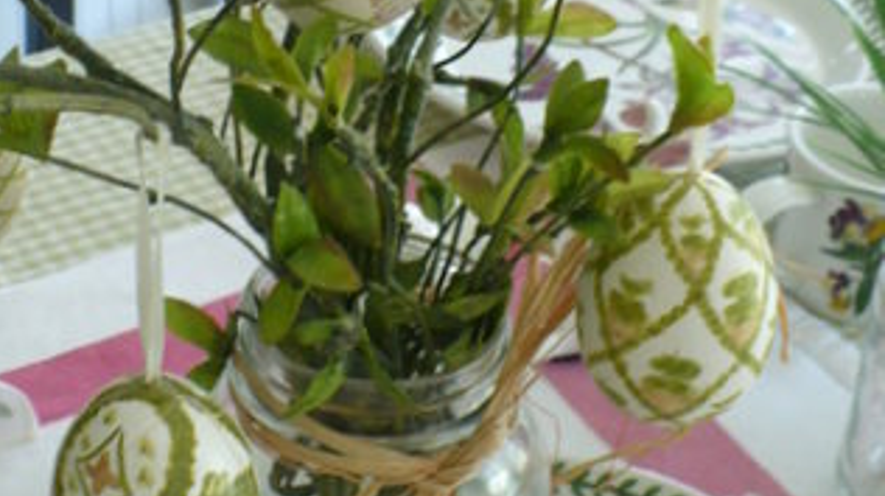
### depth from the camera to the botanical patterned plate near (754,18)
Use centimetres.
Roughly 145.6 cm.

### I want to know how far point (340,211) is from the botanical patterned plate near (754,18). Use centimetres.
Roughly 70.8 cm.

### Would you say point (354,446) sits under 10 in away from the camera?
No.

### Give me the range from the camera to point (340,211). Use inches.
Roughly 31.2 in.

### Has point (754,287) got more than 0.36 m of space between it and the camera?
Yes.

